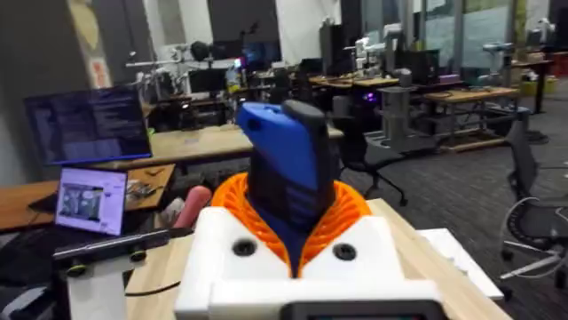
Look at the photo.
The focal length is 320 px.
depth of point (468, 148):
3.9 meters
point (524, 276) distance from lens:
1.8 meters
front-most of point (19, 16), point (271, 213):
point (271, 213)
